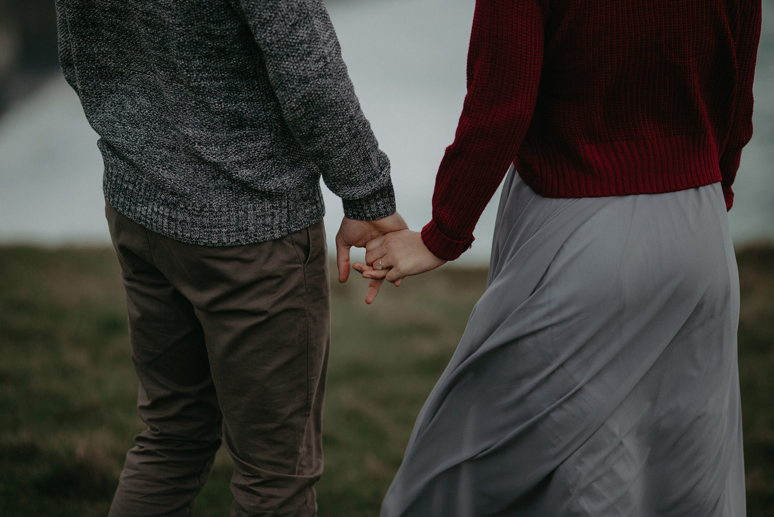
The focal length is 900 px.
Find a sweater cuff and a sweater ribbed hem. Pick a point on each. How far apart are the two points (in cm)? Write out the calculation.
Sweater cuff: pixel (371, 204), depth ≈ 151.9 cm
Sweater ribbed hem: pixel (212, 217), depth ≈ 145.2 cm
Gap in the image plane ≈ 25.7 cm
Depth gap = 151.9 - 145.2 = 6.7 cm
Distance = √(gap in the image plane² + depth gap²) = √(25.7² + 6.7²) = 26.6 cm
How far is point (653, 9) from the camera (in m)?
1.326
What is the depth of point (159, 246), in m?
1.509
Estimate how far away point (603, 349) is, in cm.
141.2
